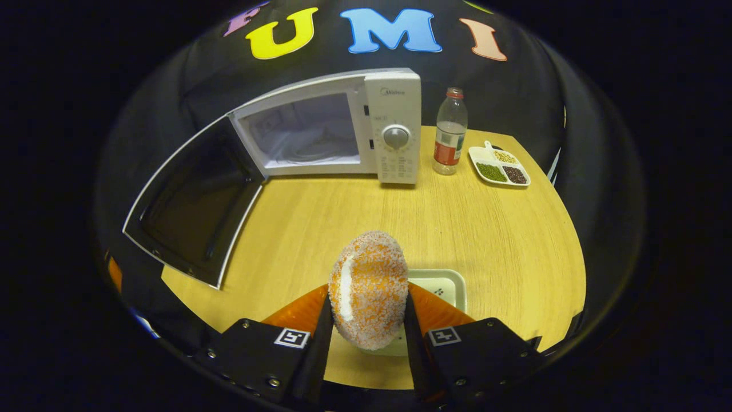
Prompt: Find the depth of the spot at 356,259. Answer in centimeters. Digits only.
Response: 12.0

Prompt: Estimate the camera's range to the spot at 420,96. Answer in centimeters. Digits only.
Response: 21.0

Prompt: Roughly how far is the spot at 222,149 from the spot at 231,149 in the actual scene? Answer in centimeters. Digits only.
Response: 2.9

